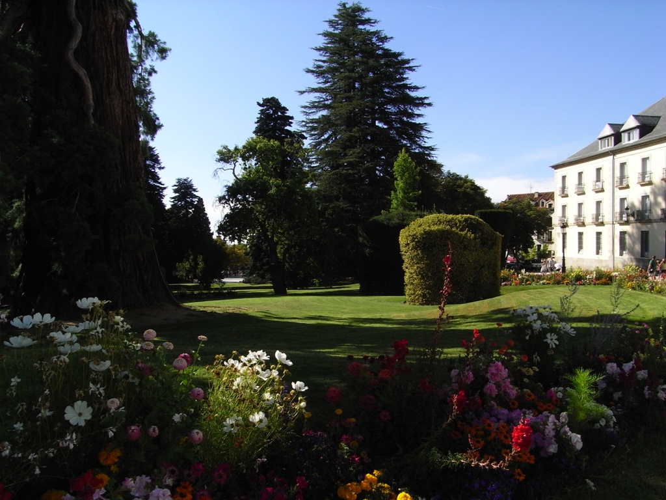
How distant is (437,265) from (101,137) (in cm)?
1044

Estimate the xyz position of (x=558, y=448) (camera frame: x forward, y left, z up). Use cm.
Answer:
(360, -148, -130)

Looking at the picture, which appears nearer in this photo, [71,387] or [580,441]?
[71,387]

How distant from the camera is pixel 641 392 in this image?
4.82m

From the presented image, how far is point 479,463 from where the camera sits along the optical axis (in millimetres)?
3143

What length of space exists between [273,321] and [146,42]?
9.82m

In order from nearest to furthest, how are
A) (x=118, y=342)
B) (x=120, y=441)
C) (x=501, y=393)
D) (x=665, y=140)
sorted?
(x=120, y=441) < (x=118, y=342) < (x=501, y=393) < (x=665, y=140)

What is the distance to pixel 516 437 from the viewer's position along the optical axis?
3141 millimetres

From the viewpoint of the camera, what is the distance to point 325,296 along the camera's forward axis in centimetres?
2175

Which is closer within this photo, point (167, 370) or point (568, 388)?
point (167, 370)

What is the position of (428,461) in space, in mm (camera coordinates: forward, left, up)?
(3227, -563, -1241)

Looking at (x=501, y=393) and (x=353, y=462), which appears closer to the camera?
(x=353, y=462)

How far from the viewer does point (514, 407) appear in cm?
388

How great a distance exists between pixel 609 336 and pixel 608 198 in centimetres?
4641

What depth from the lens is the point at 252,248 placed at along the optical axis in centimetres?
4275

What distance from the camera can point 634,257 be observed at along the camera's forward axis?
44.2 m

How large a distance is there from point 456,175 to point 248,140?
31177 millimetres

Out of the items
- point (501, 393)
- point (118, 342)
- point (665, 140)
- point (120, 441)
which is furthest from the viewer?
point (665, 140)

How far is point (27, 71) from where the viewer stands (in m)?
8.94

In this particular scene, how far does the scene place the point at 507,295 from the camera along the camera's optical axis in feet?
49.5

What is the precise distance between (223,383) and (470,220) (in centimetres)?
1447

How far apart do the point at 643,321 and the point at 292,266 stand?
21979 millimetres

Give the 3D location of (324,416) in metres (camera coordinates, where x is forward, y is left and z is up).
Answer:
(4.03, 0.06, -1.22)
